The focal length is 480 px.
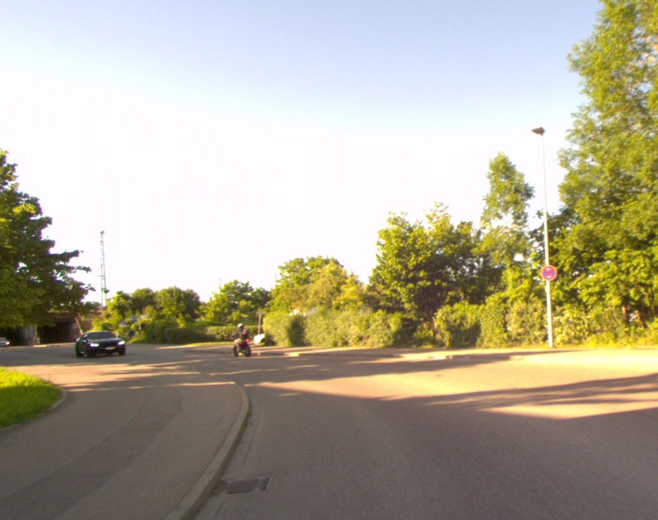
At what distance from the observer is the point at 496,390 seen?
969 centimetres

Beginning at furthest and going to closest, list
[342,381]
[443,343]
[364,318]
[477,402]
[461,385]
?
[364,318]
[443,343]
[342,381]
[461,385]
[477,402]

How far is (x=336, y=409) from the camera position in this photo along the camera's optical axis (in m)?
9.45

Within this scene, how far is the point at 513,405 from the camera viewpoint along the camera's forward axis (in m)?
7.97

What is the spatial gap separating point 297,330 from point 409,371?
18521 mm

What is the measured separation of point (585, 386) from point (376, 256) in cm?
1548

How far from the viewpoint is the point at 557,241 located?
55.9 feet

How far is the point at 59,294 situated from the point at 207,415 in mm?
12947

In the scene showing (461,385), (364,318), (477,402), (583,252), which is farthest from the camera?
(364,318)

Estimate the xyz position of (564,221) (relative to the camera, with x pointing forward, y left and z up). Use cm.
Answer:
(1871, -978, 174)

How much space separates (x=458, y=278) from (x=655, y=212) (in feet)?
38.0

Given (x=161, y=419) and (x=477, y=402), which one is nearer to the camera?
(x=477, y=402)

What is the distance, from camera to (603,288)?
1603cm

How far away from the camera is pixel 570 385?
9377 mm

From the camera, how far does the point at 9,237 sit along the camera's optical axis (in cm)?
1991

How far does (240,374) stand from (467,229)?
12.1 metres

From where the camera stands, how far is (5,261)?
20367 millimetres

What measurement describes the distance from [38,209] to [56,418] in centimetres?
1354

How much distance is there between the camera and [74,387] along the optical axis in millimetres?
16005

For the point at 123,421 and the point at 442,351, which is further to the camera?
the point at 442,351

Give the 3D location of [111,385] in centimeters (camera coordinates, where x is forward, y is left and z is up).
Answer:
(1565, 586, -369)

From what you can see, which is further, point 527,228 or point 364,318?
point 364,318

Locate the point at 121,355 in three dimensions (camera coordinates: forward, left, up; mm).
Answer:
(36330, 12938, -6536)
